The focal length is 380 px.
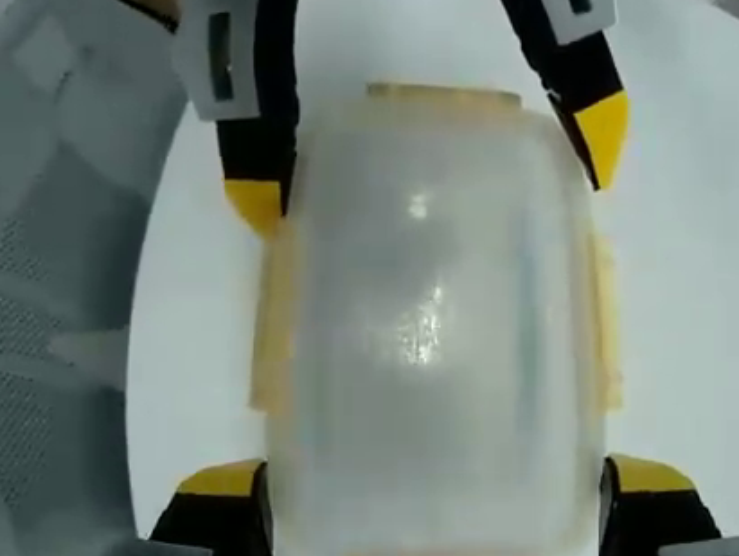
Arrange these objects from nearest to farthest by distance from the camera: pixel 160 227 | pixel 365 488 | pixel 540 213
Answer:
pixel 365 488
pixel 540 213
pixel 160 227

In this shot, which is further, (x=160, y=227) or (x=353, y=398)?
(x=160, y=227)

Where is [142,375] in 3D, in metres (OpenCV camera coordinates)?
(-0.131, 0.053, 0.185)

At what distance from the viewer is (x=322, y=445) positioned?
0.496 ft

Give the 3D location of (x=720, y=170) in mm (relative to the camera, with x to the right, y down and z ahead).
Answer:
(272, -90, 197)

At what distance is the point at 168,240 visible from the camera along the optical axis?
207mm

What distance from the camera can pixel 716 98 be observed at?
0.220 meters

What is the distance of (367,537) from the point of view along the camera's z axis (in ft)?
0.458

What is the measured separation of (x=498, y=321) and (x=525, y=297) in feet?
0.056

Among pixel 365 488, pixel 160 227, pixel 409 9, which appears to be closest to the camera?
pixel 365 488

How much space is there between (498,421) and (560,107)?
0.127 m

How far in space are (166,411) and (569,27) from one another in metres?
0.240

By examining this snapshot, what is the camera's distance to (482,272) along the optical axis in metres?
0.163

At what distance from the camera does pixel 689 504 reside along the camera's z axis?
52mm

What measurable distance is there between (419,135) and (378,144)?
21mm

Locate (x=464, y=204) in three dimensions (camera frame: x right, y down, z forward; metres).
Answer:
(0.044, -0.034, 0.171)

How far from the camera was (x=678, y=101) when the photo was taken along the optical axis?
0.217 meters

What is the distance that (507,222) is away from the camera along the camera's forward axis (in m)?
0.167

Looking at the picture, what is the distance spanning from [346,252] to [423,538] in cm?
13.2

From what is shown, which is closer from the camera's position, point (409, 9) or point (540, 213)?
point (540, 213)

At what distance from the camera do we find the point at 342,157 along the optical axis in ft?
0.584

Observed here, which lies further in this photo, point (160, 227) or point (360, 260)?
point (160, 227)

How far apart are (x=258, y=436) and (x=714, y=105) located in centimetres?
44.6
